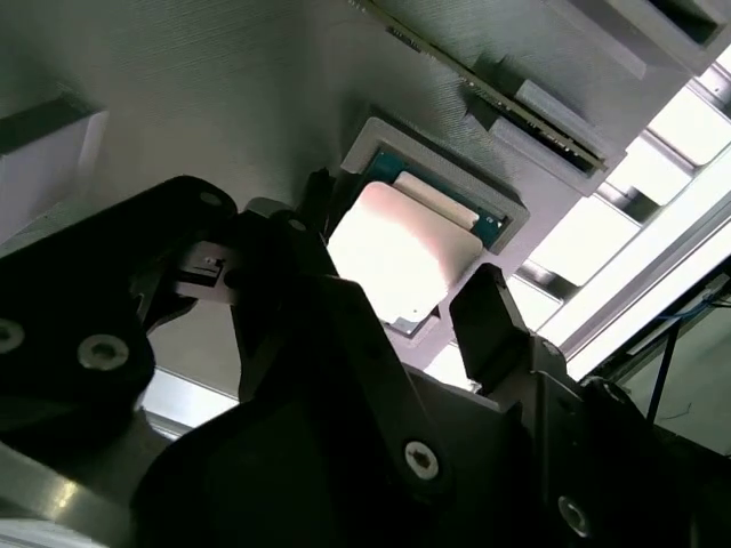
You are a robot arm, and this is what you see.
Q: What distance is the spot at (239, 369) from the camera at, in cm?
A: Roughly 19.2 centimetres
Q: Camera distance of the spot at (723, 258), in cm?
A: Roughly 16.5 centimetres
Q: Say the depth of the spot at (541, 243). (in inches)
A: Roughly 6.4 inches
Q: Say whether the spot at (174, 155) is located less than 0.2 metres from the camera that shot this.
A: Yes
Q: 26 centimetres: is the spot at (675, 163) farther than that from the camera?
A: No
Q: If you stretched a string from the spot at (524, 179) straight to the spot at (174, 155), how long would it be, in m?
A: Roughly 0.111 metres
